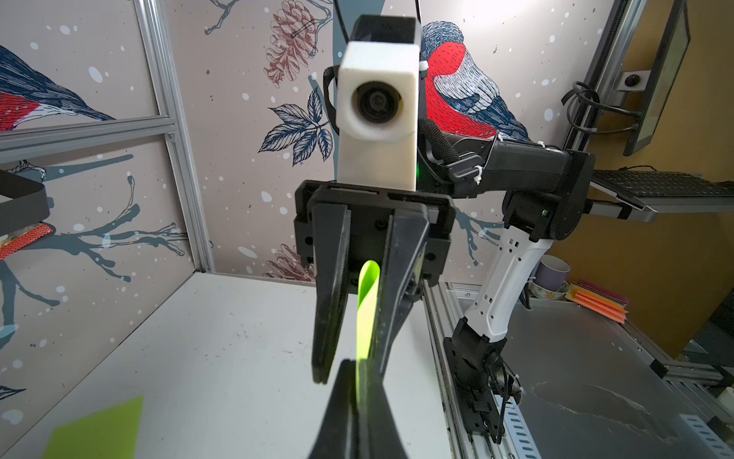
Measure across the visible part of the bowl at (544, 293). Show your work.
Physical size ≈ 11.6 cm
Opposite edges: (530, 290), (569, 290)
Size in pixels = 569 − 530 = 39 px
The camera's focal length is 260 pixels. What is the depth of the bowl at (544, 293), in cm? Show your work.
Distance from the camera = focal length × physical size / size in pixels = 260 × 11.6 / 39 = 77.3 cm
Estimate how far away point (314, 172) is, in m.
0.719
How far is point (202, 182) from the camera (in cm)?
75.2
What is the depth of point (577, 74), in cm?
58.9
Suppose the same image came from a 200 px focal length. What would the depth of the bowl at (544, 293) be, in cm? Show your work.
Distance from the camera = focal length × physical size / size in pixels = 200 × 11.6 / 39 = 59.5 cm
